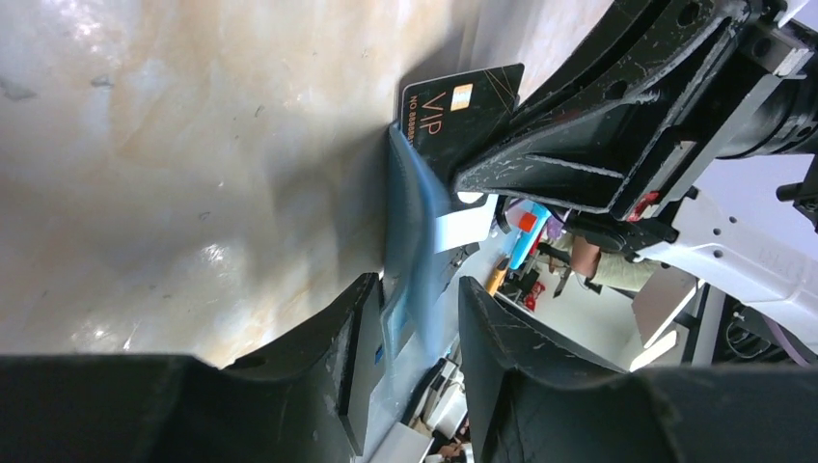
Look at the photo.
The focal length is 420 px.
[INFO] the dark VIP card from gripper fingertips (mm): 75
